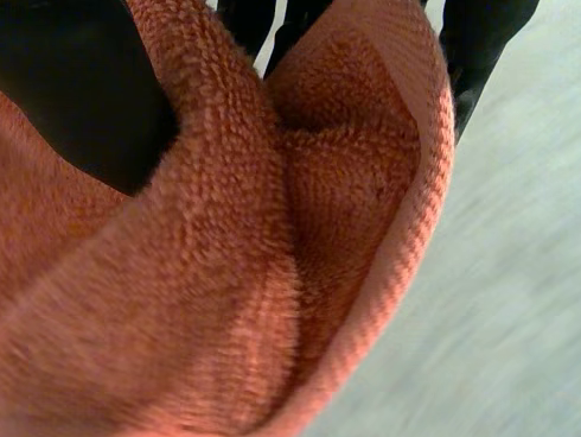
Operator: How far off is the surface at (579, 293) from whoever took this picture? Roughly is fine. Use a full sentence.
Robot: The scene depth at the surface at (579, 293) is 0.56 m.
Operator: distance from camera to the surface at (524, 184)? Roughly is fine. Use a full sentence.
Robot: The surface at (524, 184) lies at roughly 0.58 m from the camera.
Operator: I need the actual distance from the surface at (524, 184) to the surface at (556, 220), not the on-screen one. Roughly is fine. Use a full sentence.
Robot: As the crow flies, the surface at (524, 184) to the surface at (556, 220) is 0.05 m.
Operator: What's the depth of the surface at (461, 154) in this frame? Roughly is fine. Use a full sentence.
Robot: Along the camera's viewing axis, the surface at (461, 154) is 0.59 m out.
Operator: What's the camera depth reading for the surface at (388, 359)? Roughly is fine. Use a full sentence.
Robot: In camera coordinates, the surface at (388, 359) has a depth of 0.56 m.
Operator: How far away from the viewer does the surface at (445, 352) sit? Roughly is fine. Use a full sentence.
Robot: From the viewpoint of this photo, the surface at (445, 352) is 0.55 m away.
Operator: Is the surface at (512, 52) at less than 0.4 m from the camera? (yes/no)
Robot: no
Operator: Need depth of the surface at (556, 220) from the camera. Roughly is fine. Use a full sentence.
Robot: The estimated depth of the surface at (556, 220) from the camera is 0.57 m.
